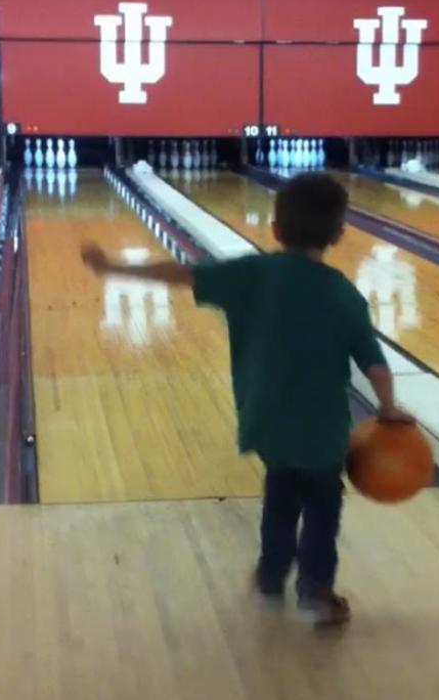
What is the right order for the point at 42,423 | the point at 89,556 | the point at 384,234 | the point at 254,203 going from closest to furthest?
the point at 89,556, the point at 42,423, the point at 384,234, the point at 254,203

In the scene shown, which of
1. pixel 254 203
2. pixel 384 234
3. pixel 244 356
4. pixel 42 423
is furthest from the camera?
pixel 254 203

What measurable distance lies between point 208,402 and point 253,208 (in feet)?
19.8

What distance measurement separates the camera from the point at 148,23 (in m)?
13.0

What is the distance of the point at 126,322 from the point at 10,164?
27.3 feet

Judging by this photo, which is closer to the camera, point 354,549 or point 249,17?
point 354,549

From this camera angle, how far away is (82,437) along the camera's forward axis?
12.3 ft

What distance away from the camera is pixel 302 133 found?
13445 mm

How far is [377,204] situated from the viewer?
33.6 feet

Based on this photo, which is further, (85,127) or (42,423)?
(85,127)

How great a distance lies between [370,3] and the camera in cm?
1334

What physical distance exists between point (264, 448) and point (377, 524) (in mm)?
785

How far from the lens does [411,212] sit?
31.8 feet

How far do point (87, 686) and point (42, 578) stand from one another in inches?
19.4

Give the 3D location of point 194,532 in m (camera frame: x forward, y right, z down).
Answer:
(2.95, -0.05, 0.41)

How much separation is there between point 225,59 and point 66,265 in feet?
22.4

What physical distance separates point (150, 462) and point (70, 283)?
2938 mm

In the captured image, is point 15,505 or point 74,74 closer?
point 15,505

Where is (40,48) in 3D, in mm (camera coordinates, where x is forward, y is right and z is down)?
(12961, -1773, -2985)

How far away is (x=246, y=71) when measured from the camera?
43.4 ft

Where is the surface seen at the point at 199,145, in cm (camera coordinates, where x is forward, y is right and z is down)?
(1428, -22, -223)

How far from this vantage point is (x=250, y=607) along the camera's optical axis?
2542mm

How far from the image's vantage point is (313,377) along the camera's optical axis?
2287mm
